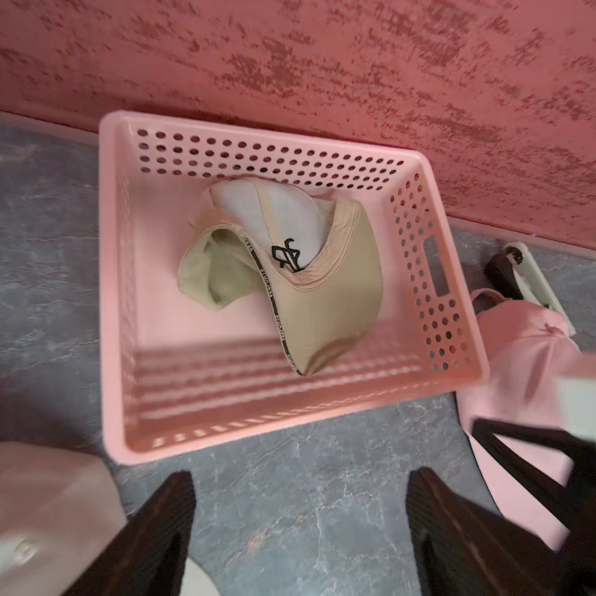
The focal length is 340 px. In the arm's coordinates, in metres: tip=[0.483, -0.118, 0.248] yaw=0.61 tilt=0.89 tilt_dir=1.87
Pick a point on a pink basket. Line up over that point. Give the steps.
Pink basket: pixel (200, 379)
Going straight down, the gripper lands at: (206, 449)
Offset right in the picture: about -0.012 m
Offset up in the picture: about 0.057 m
Picture right, in the arm's axes = (cos(yaw), sin(yaw)) = (cos(0.61), sin(0.61)) = (0.820, 0.573)
Picture up, in the arm's axes = (-sin(yaw), cos(yaw)) = (-0.573, 0.820)
Move = offset right * picture right + offset up * picture up = -0.012 * (0.820, 0.573) + 0.057 * (-0.573, 0.820) = (-0.043, 0.040) m
New position = tip + move = (0.483, -0.118) + (-0.043, 0.040) = (0.440, -0.078) m
Length of the move = sqrt((-0.043)^2 + 0.040^2) = 0.059 m
Lined up already (within 0.02 m)? 0.059 >= 0.02, so no
